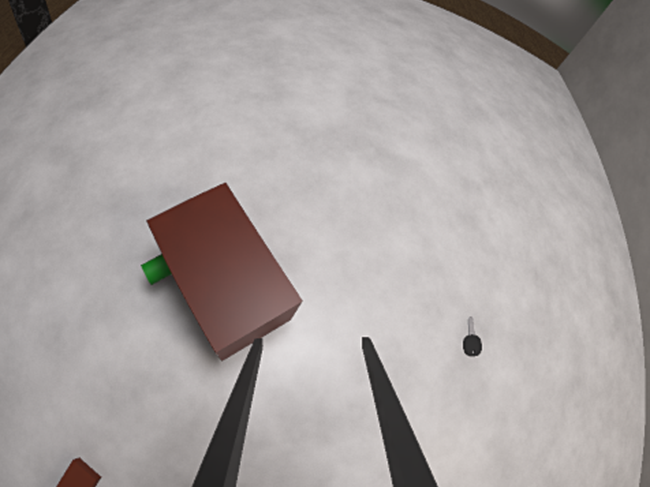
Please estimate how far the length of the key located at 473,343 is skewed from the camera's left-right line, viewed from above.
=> 88°.
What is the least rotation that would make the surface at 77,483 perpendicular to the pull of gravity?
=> 0°.
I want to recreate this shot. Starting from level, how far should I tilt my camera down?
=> 62°.
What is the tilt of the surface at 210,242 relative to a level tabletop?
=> 0°.
